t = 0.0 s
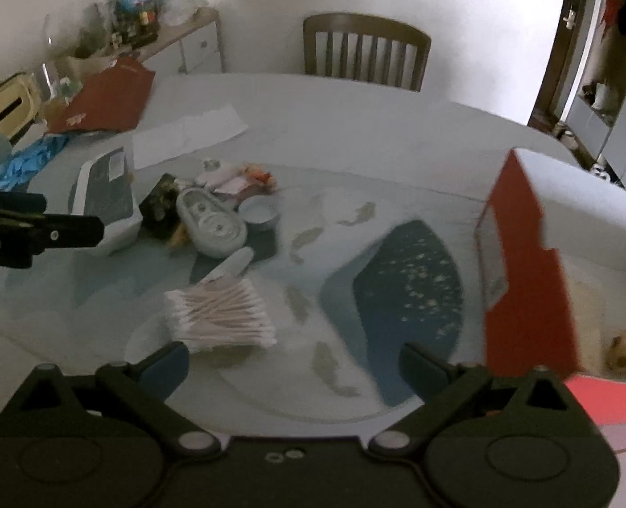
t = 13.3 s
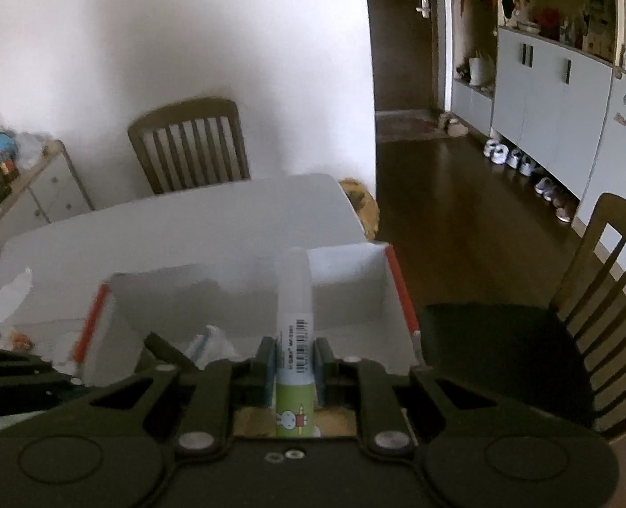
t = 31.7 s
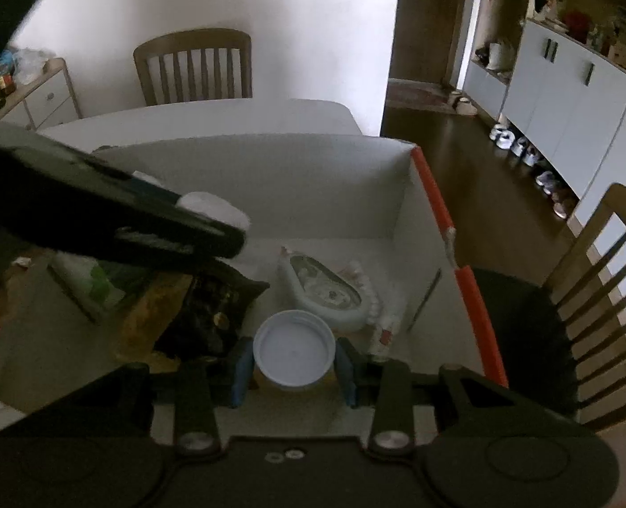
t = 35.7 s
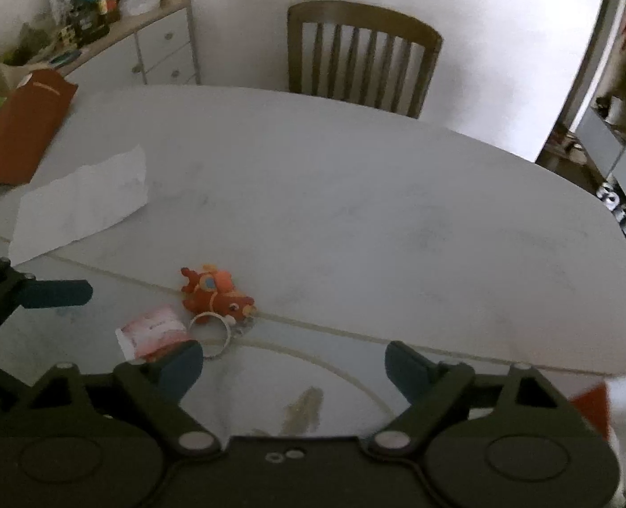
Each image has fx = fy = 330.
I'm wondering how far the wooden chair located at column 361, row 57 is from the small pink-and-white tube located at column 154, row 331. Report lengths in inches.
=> 39.7 inches
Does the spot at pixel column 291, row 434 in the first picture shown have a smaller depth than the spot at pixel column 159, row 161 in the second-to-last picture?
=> yes
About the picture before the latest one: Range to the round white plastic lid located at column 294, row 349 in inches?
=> 5.6 inches
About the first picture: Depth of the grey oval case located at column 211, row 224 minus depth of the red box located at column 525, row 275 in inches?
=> 3.4 inches
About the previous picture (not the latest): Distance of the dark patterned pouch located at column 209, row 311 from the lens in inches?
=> 7.8 inches
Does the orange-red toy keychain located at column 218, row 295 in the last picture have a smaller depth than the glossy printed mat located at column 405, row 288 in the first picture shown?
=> yes
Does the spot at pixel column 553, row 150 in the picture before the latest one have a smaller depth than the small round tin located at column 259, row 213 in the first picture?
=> no
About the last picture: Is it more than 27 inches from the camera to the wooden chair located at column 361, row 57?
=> yes
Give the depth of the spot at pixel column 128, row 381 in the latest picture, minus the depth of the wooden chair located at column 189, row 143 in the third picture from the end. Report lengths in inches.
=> -43.8 inches
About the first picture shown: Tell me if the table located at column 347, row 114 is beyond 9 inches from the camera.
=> yes
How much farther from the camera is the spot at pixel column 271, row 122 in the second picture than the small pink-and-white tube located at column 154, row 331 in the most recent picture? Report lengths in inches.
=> 40.3 inches
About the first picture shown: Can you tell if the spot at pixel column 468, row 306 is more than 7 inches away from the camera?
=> yes
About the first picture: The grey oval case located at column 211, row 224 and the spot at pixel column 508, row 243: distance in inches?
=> 10.2 inches
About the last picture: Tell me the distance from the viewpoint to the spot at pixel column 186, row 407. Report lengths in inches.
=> 6.9 inches
